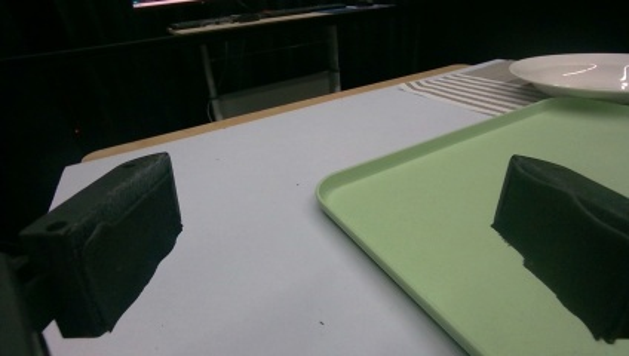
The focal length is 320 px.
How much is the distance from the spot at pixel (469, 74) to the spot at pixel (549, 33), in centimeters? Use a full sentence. The estimated distance from the spot at pixel (549, 33) to the spot at pixel (469, 74) is 69.6 centimeters.
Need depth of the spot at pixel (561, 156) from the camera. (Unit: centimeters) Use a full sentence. Measured from the camera, the spot at pixel (561, 156) is 31.2 centimeters away.
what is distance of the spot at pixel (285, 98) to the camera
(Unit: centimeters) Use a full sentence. Relative to the camera, the spot at pixel (285, 98) sits at a depth of 176.6 centimeters.
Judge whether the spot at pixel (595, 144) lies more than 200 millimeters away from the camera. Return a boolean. true
